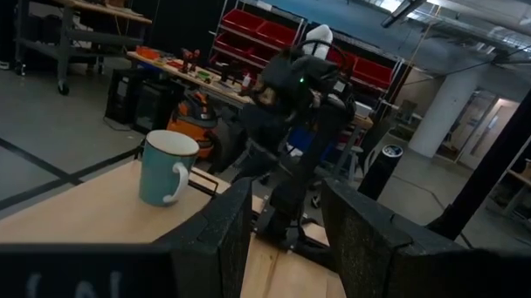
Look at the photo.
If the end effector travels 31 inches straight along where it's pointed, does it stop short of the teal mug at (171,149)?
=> No.
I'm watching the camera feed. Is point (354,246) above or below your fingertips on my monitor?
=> Below.
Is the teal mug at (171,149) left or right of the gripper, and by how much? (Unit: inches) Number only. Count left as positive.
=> 6.8
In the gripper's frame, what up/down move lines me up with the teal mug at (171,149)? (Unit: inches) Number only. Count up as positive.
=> -4.7
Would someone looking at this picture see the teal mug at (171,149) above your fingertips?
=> Yes.
